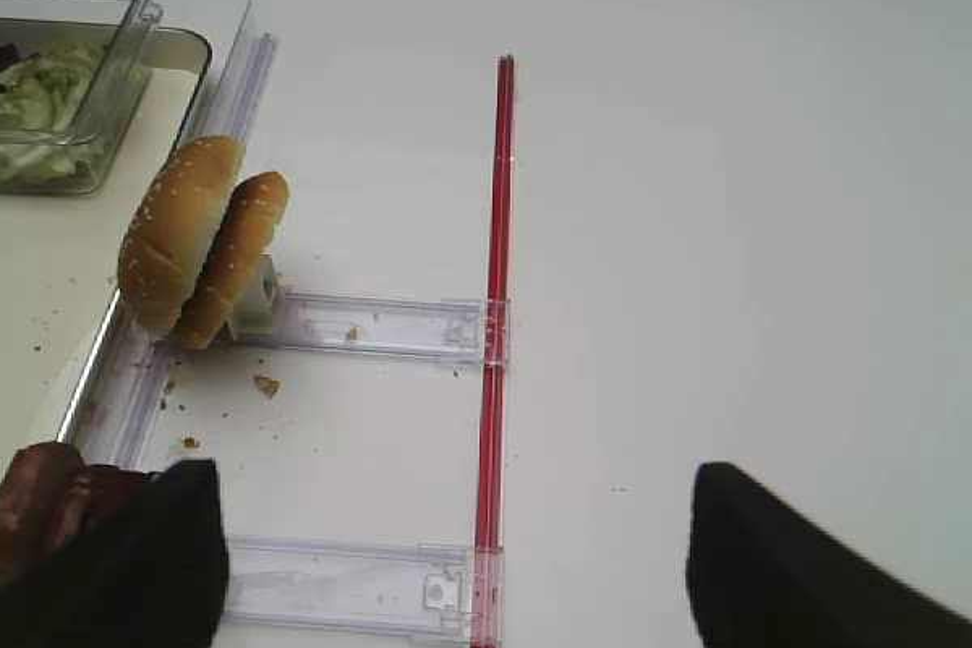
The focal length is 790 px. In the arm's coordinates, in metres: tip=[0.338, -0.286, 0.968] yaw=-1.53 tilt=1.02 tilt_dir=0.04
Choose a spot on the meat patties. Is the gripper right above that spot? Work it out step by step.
Meat patties: pixel (42, 507)
Going straight down, the gripper lands: below the image
Gap right in the image ~ -0.142 m
Gap up in the image ~ 0.062 m
Image right, in the arm's axes = (cos(yaw), sin(yaw)) = (cos(-1.53), sin(-1.53)) = (0.041, -0.999)
Image up, in the arm's axes = (-sin(yaw), cos(yaw)) = (0.999, 0.041)
Move = gap right * image right + gap up * image up = -0.142 * (0.041, -0.999) + 0.062 * (0.999, 0.041) = (0.056, 0.144) m
New position = tip + move = (0.338, -0.286) + (0.056, 0.144) = (0.394, -0.142) m
Distance to move = sqrt(0.056**2 + 0.144**2) = 0.155 m
Lined up (within 0.02 m)? 0.155 >= 0.02, so no
